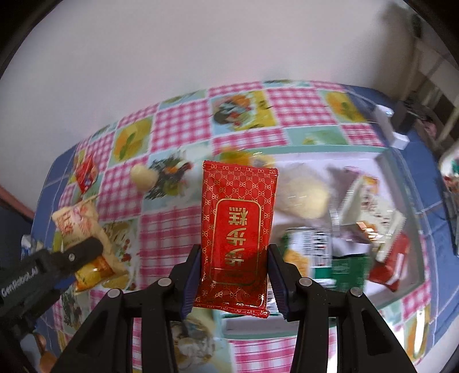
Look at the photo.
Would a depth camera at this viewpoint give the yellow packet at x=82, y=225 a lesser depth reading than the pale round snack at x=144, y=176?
yes
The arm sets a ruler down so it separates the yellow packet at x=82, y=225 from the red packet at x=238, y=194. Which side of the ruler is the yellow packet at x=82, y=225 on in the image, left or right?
left
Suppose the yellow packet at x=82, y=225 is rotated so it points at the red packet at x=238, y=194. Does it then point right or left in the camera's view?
right
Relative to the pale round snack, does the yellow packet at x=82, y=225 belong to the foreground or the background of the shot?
the foreground
